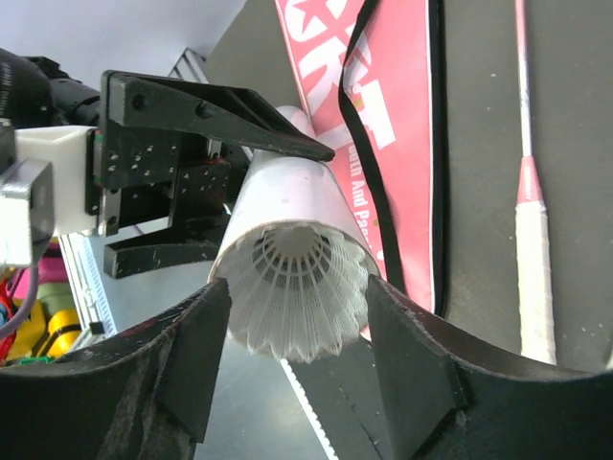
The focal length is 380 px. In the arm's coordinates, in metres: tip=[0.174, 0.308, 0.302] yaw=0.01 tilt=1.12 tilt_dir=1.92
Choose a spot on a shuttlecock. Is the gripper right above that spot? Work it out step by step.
Shuttlecock: at (297, 263)
Where the gripper would land: (331, 284)
Offset right in the picture ≈ -0.021 m
Offset up in the picture ≈ 0.010 m
Picture right, in the arm's axes = (cos(yaw), sin(yaw)) = (cos(0.01), sin(0.01)) = (1.000, 0.010)
Picture up, in the arm's axes = (-sin(yaw), cos(yaw)) = (-0.010, 1.000)
Move = offset right × picture right + offset up × picture up = -0.021 × (1.000, 0.010) + 0.010 × (-0.010, 1.000) = (-0.021, 0.010) m
New position = tip + move = (0.174, 0.308) + (-0.021, 0.010) = (0.153, 0.318) m
Length of the move = √((-0.021)² + 0.010²) = 0.023 m
Lined up (within 0.02 m)? 0.023 ≥ 0.02, so no
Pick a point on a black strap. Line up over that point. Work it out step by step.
Black strap: at (350, 114)
Where the gripper would land: (331, 284)
Offset right in the picture ≈ -0.115 m (as if seen from straight overhead; perspective puts the point's pixel right of the landing spot)
Offset up in the picture ≈ 0.210 m
Picture right, in the arm's axes = (cos(yaw), sin(yaw)) = (cos(0.01), sin(0.01)) = (1.000, 0.010)
Picture up, in the arm's axes = (-sin(yaw), cos(yaw)) = (-0.010, 1.000)
Move = offset right × picture right + offset up × picture up = -0.115 × (1.000, 0.010) + 0.210 × (-0.010, 1.000) = (-0.117, 0.209) m
New position = tip + move = (0.174, 0.308) + (-0.117, 0.209) = (0.057, 0.517) m
Length of the move = √((-0.117)² + 0.209²) = 0.240 m
Already lined up (within 0.02 m)? 0.240 ≥ 0.02, so no
